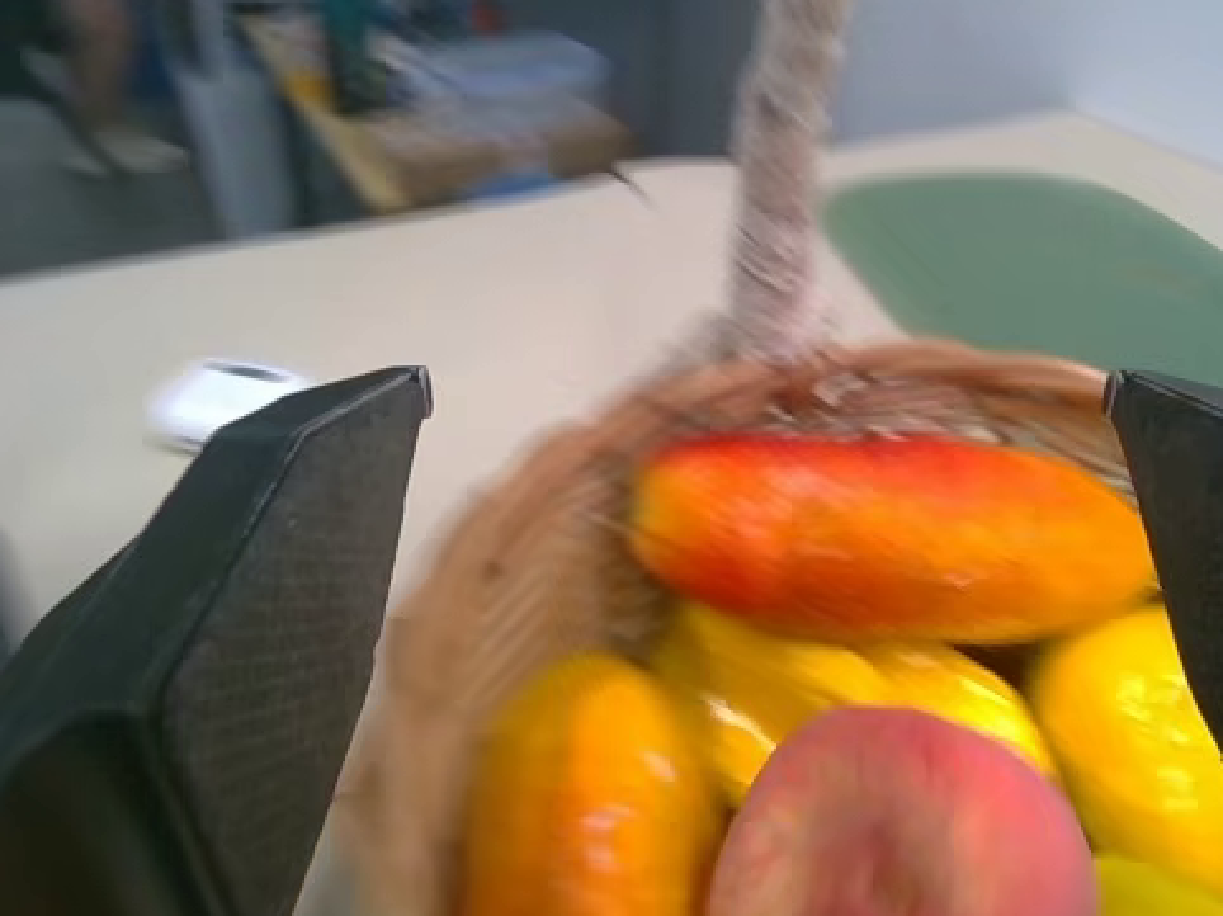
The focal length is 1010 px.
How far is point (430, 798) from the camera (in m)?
0.16
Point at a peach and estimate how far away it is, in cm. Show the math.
Pixel: (902, 830)
Edges: (729, 827), (1077, 827)
Size in the image = 1077 - 729 = 348 px
True size ≈ 5.5 cm
Depth = focal length × true size / size in the image = 1010 × 5.5 / 348 = 16.0 cm
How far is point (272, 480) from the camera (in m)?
0.07
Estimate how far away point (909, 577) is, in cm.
20.9
